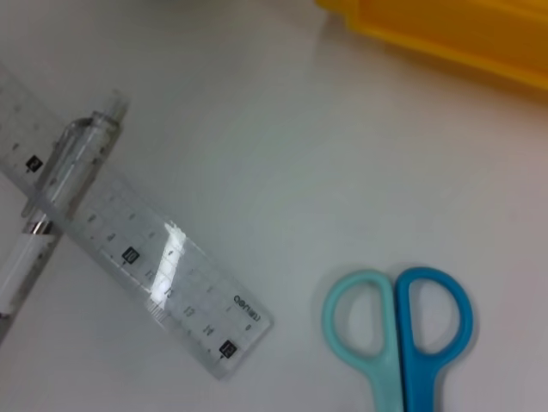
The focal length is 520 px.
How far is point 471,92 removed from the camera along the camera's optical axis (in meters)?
0.20

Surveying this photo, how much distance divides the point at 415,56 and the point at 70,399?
18.6 centimetres

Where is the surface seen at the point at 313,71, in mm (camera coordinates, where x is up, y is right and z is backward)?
(54, 16, -209)

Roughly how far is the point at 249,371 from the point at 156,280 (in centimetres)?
4.9

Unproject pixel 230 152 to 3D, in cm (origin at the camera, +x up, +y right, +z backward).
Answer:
(2.1, -1.7, -20.7)

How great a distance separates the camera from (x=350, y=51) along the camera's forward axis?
209 millimetres

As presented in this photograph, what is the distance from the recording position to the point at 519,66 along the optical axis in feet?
0.55

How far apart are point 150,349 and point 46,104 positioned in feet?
0.35

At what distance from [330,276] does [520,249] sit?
0.229 feet

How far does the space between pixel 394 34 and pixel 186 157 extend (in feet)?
0.30

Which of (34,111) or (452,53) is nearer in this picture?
(452,53)

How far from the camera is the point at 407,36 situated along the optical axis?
175 millimetres

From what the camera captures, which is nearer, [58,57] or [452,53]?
[452,53]

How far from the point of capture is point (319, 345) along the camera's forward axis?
192mm

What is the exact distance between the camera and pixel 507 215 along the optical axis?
0.19 meters

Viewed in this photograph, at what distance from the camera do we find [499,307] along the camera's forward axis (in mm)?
189

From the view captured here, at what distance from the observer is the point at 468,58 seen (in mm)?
172

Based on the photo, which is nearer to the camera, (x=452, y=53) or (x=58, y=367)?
(x=452, y=53)

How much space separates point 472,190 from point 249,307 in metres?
0.10

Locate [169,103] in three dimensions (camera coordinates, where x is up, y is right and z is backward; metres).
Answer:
(0.042, -0.042, -0.212)

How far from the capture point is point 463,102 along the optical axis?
0.663 ft
